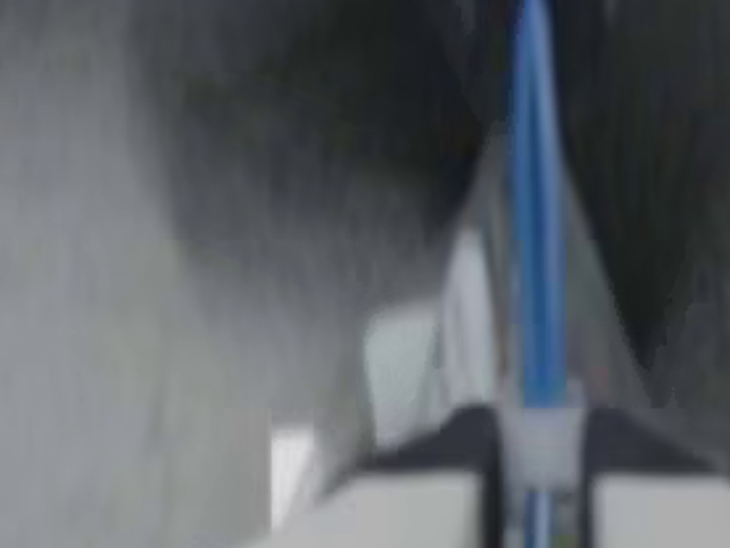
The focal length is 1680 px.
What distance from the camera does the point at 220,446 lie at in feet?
0.960

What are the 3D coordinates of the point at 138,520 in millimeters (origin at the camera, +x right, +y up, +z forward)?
(-39, -42, 290)

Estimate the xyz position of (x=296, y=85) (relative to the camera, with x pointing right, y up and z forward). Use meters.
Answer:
(-0.012, 0.034, 0.310)

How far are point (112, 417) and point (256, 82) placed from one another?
6.6 cm

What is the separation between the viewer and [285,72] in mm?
311

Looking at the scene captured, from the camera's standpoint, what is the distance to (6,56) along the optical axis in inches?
12.32

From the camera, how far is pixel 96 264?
30.2 centimetres

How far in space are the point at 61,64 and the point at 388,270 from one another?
2.76 inches

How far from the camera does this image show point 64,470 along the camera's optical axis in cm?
29.2

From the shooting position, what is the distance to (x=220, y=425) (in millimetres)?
294

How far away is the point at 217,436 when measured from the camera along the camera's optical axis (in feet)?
0.962

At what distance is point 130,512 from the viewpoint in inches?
11.41

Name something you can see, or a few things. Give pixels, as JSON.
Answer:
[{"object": "pale slider", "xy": [538, 441]}]

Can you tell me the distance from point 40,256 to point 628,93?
0.110 meters

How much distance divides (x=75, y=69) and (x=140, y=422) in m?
0.066
